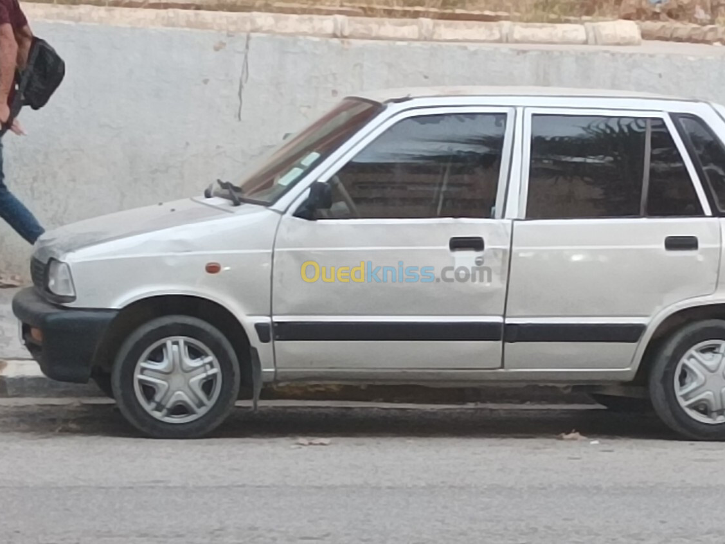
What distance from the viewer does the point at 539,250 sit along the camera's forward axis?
6495 millimetres

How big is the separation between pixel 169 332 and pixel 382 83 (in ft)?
12.1

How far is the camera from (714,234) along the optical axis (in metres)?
6.61

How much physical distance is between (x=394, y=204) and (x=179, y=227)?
946mm

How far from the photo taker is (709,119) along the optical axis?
674cm

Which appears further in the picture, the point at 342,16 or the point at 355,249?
the point at 342,16

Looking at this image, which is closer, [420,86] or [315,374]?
[315,374]

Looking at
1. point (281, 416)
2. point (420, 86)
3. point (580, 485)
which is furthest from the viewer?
point (420, 86)

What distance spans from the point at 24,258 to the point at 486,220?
418 cm

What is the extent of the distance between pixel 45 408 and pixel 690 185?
3.29m

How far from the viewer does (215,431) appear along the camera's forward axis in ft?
22.5

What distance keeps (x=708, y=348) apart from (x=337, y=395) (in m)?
1.95

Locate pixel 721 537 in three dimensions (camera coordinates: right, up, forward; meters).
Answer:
(1.29, -0.96, 5.29)

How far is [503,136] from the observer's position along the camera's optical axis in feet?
21.6

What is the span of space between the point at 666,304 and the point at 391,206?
1.32 metres

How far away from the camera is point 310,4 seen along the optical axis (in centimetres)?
1220

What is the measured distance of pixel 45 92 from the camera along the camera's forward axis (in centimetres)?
854

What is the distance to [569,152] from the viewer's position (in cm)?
663

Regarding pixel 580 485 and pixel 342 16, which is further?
pixel 342 16

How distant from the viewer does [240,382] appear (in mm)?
6624

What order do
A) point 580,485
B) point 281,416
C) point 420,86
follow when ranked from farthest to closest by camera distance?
point 420,86, point 281,416, point 580,485

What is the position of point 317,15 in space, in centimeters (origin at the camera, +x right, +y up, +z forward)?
(-34, 194, 1118)

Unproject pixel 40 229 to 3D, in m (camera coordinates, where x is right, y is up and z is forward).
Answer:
(-1.91, 0.25, 8.83)
